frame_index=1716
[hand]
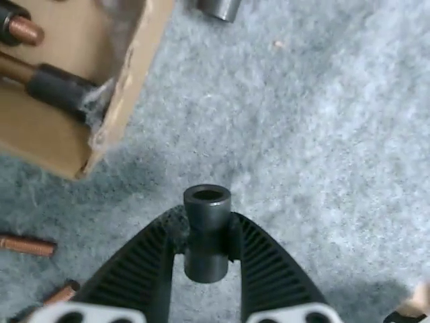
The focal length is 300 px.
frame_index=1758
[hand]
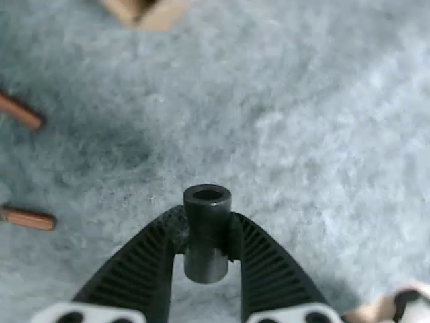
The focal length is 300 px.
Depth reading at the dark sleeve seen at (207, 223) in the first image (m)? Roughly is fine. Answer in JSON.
{"value_m": 0.11}
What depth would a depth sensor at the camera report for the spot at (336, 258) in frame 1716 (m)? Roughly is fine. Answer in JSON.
{"value_m": 0.20}
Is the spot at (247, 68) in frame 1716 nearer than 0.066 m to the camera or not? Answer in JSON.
{"value": false}
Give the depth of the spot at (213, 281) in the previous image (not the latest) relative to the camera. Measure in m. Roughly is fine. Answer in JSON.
{"value_m": 0.12}
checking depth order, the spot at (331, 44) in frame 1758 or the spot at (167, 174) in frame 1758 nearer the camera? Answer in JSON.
{"value": "spot at (331, 44) in frame 1758"}
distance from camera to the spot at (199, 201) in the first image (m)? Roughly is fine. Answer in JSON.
{"value_m": 0.11}
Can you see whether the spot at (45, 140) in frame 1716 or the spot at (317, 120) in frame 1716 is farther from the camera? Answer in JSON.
{"value": "spot at (317, 120) in frame 1716"}
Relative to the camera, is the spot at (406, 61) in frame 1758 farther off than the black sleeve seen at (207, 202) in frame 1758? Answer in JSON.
{"value": true}
